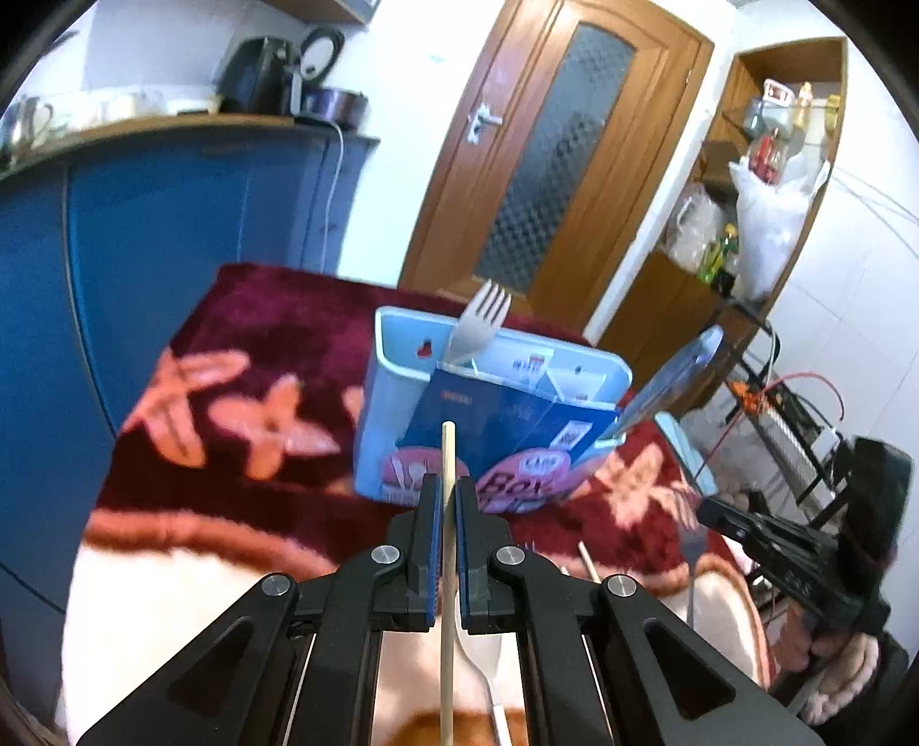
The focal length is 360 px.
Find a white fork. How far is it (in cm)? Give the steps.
Position in the image: (479, 321)
Opposite edges: (459, 316), (494, 337)
Span in pixels = √((494 - 459)² + (337 - 316)²) = 41 px
Actual span ≈ 2.6 cm
Depth = focal length × actual span / span in pixels = 360 × 2.6 / 41 = 22.8 cm
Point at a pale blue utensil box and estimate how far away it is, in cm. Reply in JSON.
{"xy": [401, 396], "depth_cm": 17.2}
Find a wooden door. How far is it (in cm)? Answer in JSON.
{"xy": [551, 148], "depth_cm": 110.3}
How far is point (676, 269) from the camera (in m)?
0.967
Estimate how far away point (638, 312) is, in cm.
115.7
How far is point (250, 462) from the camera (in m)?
0.225
